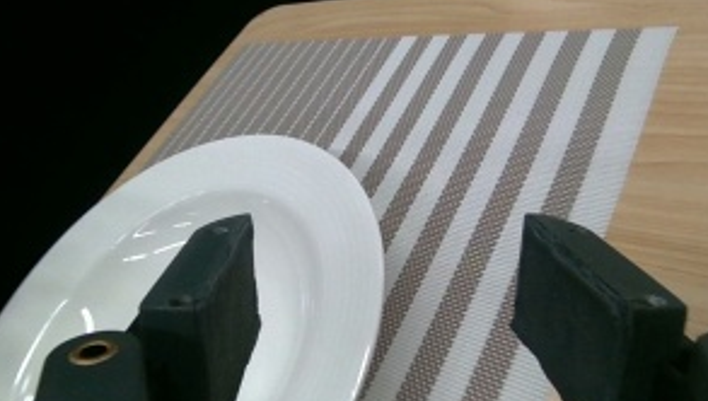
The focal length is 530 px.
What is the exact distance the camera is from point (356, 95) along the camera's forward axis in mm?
313

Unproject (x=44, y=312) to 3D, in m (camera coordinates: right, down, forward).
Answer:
(-0.154, 0.056, 0.255)

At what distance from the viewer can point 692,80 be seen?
8.70 inches

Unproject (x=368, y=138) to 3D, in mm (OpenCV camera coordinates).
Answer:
(8, -33, 283)

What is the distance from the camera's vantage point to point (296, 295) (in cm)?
22.5

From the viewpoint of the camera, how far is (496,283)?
0.198 m

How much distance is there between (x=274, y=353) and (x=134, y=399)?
0.543 ft

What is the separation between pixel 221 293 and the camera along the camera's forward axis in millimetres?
78

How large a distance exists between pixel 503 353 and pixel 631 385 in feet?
0.374

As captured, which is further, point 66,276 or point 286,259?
point 66,276

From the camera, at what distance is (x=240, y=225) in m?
0.095

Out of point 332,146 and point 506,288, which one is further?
point 332,146

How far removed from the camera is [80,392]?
0.196ft

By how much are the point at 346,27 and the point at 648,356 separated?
333mm

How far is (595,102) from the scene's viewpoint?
23.4cm

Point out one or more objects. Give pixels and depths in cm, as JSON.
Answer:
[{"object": "placemat", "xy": [486, 138], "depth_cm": 24.8}]

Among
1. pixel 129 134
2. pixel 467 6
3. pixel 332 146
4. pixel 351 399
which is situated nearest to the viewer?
pixel 351 399

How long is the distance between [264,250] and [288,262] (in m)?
0.019
